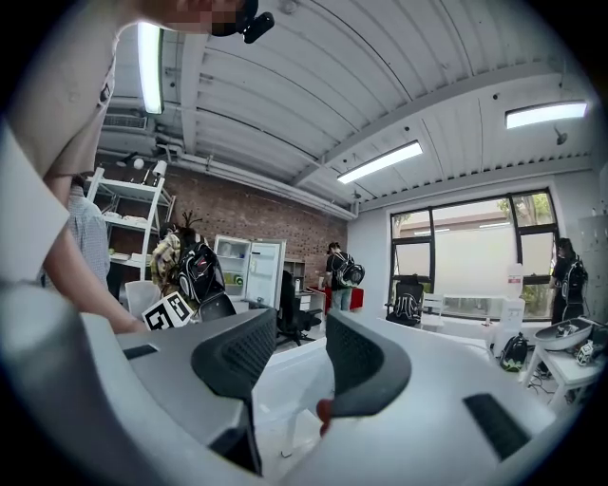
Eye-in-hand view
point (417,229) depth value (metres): 2.72
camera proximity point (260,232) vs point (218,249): point (218,249)
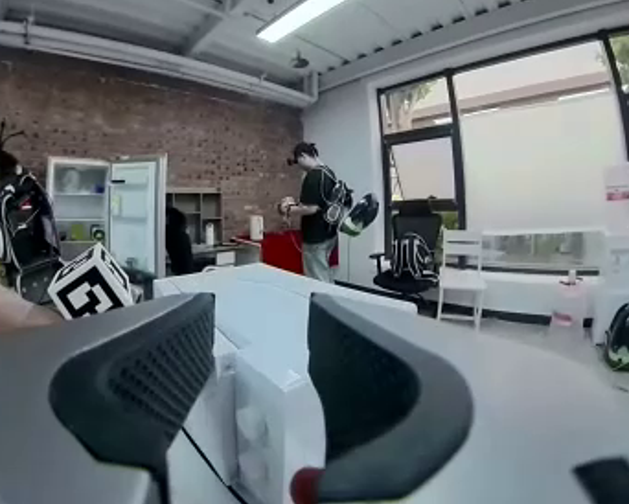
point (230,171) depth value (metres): 3.12
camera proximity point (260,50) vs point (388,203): point (260,50)
